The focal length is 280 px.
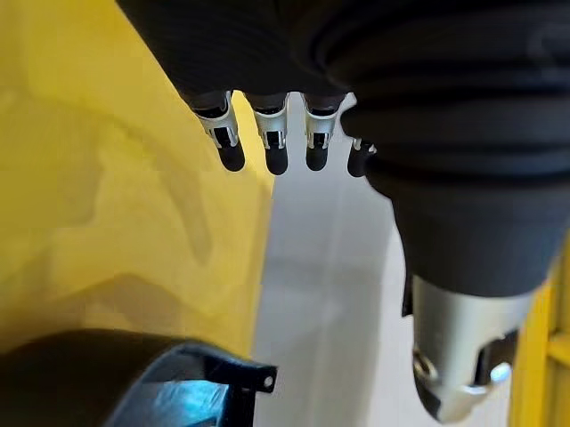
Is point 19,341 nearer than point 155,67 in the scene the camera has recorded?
Yes

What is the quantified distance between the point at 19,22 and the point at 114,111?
52 millimetres

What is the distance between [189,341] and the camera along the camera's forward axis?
0.491 feet

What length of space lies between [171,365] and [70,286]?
0.067 m

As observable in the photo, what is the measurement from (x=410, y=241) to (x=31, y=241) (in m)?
0.159

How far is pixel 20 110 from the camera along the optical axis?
12.0 cm

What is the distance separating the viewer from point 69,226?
0.143 m

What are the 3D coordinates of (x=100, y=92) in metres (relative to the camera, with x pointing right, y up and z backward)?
(-0.104, 0.074, -0.152)

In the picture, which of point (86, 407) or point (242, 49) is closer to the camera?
point (242, 49)

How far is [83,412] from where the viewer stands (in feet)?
0.311

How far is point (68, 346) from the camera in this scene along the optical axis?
0.400ft

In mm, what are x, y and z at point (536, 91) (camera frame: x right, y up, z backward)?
(37, 21, -42)

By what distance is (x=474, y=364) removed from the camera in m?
0.070

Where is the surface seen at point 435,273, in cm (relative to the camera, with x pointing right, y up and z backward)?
(3.3, -1.0, -6.4)

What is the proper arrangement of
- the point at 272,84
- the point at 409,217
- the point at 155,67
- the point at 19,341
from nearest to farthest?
the point at 409,217 < the point at 272,84 < the point at 19,341 < the point at 155,67

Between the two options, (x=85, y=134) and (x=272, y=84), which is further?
(x=85, y=134)

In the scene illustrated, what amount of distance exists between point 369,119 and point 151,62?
185 mm

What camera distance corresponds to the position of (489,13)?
0.038 meters

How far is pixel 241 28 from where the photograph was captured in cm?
6.4

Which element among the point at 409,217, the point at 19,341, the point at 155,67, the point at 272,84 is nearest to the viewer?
the point at 409,217

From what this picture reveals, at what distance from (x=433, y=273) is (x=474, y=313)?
1.3cm

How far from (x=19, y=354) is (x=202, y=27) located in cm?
14.6

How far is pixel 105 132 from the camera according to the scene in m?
0.157
